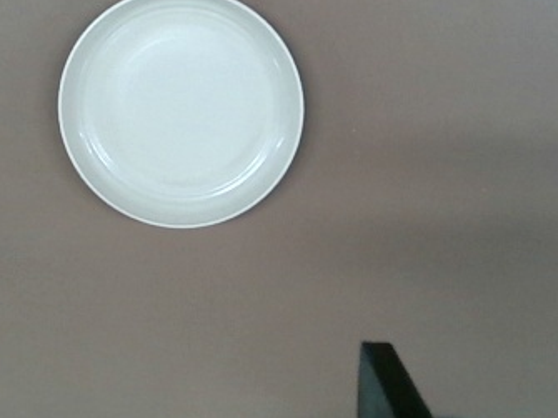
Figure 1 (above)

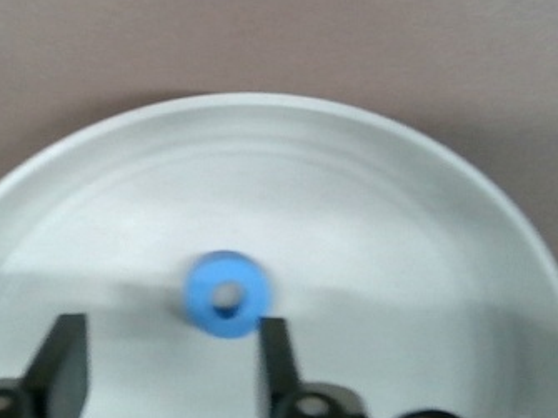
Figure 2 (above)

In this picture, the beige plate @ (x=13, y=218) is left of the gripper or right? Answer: Hmm, left.
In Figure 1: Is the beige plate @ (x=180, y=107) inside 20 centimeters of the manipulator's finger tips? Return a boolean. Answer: false
